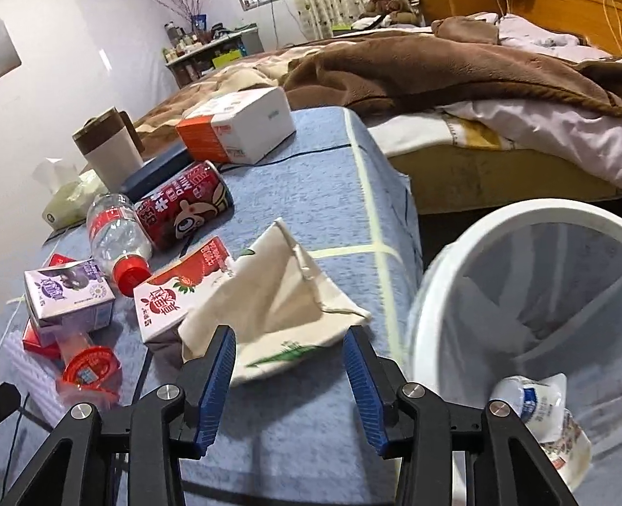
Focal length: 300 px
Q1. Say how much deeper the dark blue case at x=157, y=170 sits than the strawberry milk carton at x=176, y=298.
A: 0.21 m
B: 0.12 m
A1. A

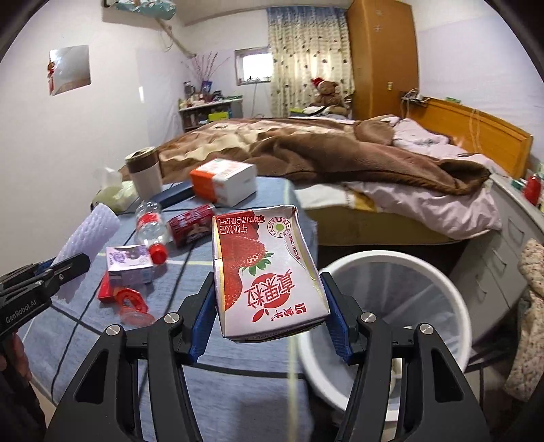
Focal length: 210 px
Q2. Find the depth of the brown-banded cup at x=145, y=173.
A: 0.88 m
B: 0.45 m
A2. B

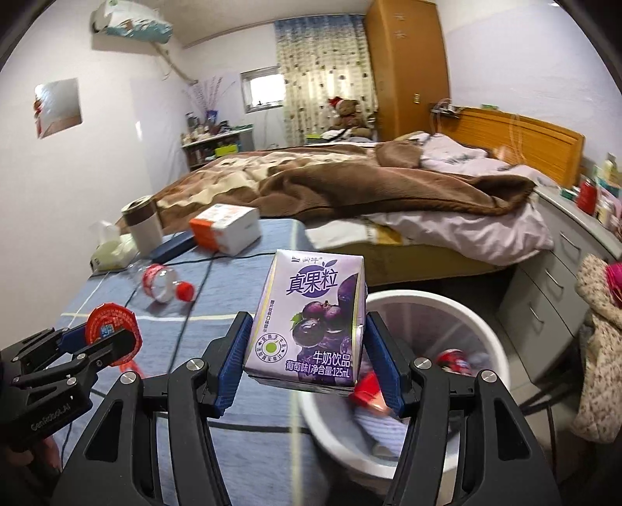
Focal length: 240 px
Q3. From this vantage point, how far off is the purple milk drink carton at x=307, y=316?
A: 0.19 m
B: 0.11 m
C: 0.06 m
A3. B

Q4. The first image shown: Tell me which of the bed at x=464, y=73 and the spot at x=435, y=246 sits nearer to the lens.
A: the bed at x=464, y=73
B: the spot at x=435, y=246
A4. A

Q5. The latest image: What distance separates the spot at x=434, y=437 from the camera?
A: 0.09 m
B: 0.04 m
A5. B

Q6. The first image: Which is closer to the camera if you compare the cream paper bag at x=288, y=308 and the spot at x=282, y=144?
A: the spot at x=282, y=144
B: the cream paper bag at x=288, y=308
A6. B

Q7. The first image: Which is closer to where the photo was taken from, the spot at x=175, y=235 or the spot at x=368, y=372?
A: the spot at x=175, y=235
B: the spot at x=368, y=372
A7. B

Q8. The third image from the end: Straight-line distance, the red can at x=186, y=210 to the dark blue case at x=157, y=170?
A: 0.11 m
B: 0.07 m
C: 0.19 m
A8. C

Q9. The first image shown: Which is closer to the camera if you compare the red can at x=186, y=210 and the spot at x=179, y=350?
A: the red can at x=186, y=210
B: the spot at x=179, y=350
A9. B

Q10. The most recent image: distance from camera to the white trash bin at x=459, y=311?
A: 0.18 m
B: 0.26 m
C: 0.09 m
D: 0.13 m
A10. B

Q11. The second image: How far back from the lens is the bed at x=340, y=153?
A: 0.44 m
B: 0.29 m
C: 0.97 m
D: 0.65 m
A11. D

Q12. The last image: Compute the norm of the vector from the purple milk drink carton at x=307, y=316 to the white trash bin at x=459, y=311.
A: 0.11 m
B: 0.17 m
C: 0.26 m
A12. C

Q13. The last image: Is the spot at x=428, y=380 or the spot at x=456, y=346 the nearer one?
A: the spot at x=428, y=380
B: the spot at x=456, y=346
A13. A

